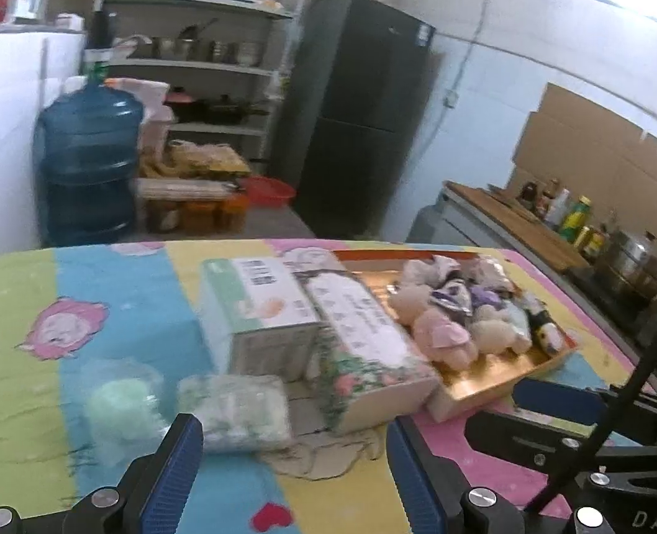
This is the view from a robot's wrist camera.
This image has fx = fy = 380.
Question: What's the camera depth reading for point <353, 136> in feet?
Answer: 6.9

Question: How far off is point <405, 396> from whoever took this picture in feet?
Answer: 0.9

Question: Need depth of point <133, 480> from the camera. Answer in feet.
Answer: 0.2

Question: which of point <332, 32> and point <472, 215> does the camera see from farther away
Answer: point <332, 32>

Question: Checking: how far is point <405, 396> from point <349, 202> in feet?
Answer: 7.1

Question: Who's closer to the camera, point <349, 202> or point <557, 50>?
Answer: point <557, 50>

Question: How far would I have to move to get from point <133, 480> to point <353, 136> in a straight line in feet?
Answer: 7.1

